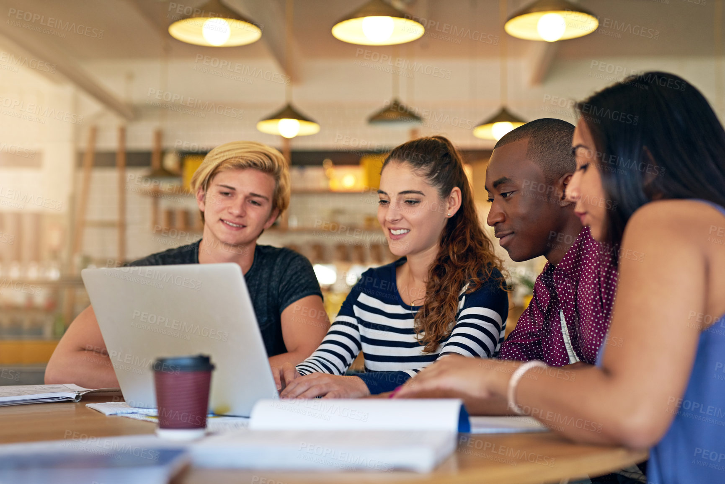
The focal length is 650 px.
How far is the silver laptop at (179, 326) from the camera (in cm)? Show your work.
Edge pixels: (82, 271), (276, 397)
Actual span ≈ 41.1 cm
Span in the image = √((276 - 82)² + (397 - 271)²) = 231 px
Depth = focal length · actual span / span in the image = 650 · 41.1 / 231 = 115.6 cm
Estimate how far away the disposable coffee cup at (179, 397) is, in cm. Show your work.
Edge pixels: (183, 356), (183, 439)
Actual span ≈ 11.5 cm
Span in the image = 439 - 356 = 83 px
Depth = focal length · actual span / span in the image = 650 · 11.5 / 83 = 90.1 cm
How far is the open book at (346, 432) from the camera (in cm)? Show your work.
Edge pixels: (191, 446), (456, 446)
Actual span ≈ 35.0 cm
Span in the image = 456 - 191 = 265 px
Depth = focal length · actual span / span in the image = 650 · 35.0 / 265 = 85.8 cm
